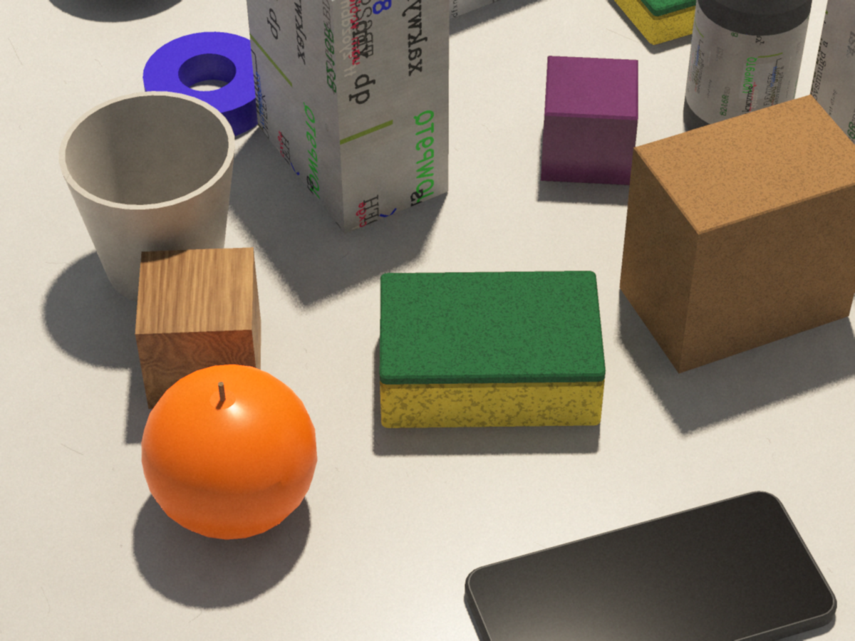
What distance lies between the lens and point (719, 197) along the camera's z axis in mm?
851

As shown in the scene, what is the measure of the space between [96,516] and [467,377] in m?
0.180

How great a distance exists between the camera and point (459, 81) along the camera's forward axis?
1055 mm

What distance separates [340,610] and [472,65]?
1.224 feet

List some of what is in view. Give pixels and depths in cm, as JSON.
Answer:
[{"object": "cube", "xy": [590, 120], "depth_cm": 96.3}, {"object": "block", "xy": [196, 314], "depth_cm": 86.2}]

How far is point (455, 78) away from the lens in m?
1.056

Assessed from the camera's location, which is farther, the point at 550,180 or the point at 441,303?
the point at 550,180

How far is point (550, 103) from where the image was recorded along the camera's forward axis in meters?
0.968

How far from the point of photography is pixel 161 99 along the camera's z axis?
3.047 ft

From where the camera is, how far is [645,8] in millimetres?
1066

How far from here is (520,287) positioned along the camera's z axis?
0.893m

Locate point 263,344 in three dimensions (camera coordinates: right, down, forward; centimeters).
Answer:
(-8.0, 1.2, 92.1)

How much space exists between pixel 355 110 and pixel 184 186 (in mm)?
104

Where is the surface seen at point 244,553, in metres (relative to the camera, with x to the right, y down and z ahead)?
(-0.081, 0.104, 0.836)

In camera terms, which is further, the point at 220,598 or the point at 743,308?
the point at 743,308

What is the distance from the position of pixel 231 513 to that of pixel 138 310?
0.390 ft

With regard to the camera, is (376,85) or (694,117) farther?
(694,117)

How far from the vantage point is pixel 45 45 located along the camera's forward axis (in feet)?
3.538
